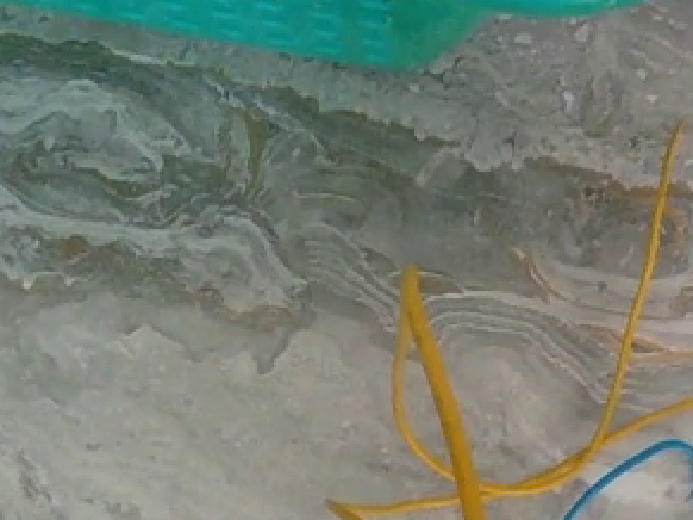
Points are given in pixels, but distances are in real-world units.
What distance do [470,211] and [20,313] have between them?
105 mm

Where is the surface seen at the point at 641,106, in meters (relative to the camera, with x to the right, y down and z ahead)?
(0.075, -0.039, 0.235)

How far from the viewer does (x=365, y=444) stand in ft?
0.697

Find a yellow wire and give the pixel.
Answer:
(460, 461)

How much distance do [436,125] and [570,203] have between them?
3.8 centimetres

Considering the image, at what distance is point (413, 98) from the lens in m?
0.234

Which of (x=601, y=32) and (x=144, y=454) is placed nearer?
(x=144, y=454)

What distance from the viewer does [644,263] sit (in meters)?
0.224

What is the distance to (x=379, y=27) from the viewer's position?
0.198 m

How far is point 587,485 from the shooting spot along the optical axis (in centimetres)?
21.0

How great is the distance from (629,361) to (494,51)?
0.278 feet

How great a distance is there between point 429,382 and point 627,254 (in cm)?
5.9

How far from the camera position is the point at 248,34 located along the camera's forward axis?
22.0 centimetres

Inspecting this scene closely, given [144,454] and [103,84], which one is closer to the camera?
[144,454]

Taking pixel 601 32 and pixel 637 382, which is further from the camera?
pixel 601 32

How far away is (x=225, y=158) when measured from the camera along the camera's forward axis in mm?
229

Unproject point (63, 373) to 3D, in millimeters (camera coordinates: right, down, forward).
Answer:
(-62, 26, 216)

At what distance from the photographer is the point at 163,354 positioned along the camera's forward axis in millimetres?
217
